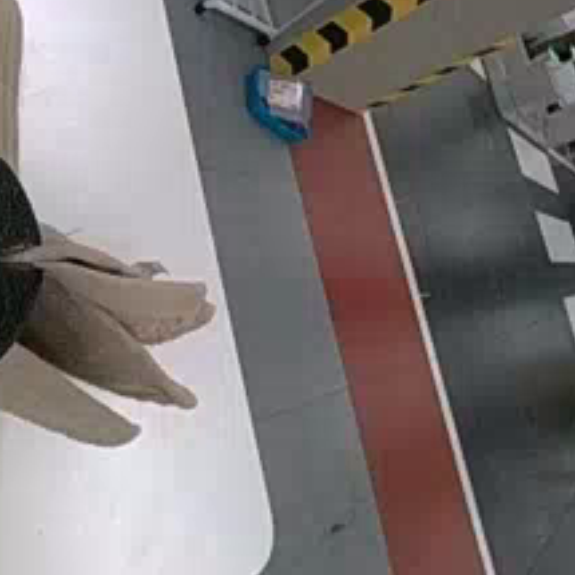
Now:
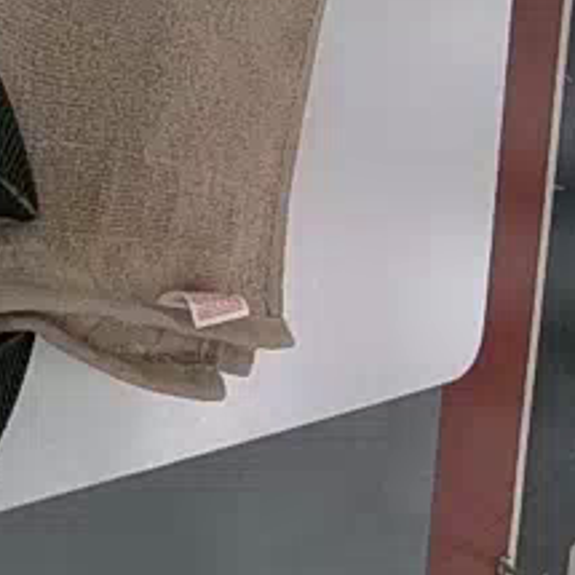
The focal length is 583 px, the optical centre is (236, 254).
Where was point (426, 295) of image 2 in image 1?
[193, 507]
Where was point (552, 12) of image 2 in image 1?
[362, 154]
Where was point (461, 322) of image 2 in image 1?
[242, 515]
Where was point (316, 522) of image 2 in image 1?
out of view
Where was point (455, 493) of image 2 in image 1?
out of view
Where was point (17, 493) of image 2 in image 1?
out of view
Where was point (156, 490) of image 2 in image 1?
out of view
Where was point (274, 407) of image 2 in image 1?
out of view
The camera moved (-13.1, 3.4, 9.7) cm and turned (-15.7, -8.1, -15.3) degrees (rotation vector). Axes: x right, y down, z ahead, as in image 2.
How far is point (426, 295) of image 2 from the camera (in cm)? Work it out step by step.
Match in image 1: (193, 507)
Lens distortion: small
With the camera's turn undone = (193, 507) rotated by (15.7, 8.1, 15.3) degrees = (235, 326)
Shift in x = 235 - 426 = -191 px
Pixels from centre = 235 - 236 = -1 px
Depth = (focal length × move right - pixels from centre × move ahead) / shift = (583 × (-13.1) - (-1) × 9.7) / (-191) = (-7637.3 - (-9.7)) / (-191) = -7627.6 / (-191) = 39.9 cm
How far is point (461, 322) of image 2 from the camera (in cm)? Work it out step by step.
Match in image 1: (242, 515)
Lens distortion: small
With the camera's turn undone = (242, 515) rotated by (15.7, 8.1, 15.3) degrees = (277, 346)
Shift in x = 277 - 461 = -184 px
Pixels from centre = 277 - 236 = 41 px
Depth = (focal length × move right - pixels from centre × move ahead) / shift = (583 × (-13.1) - 41 × 9.7) / (-184) = (-7637.3 - 397.7) / (-184) = -8035 / (-184) = 43.7 cm
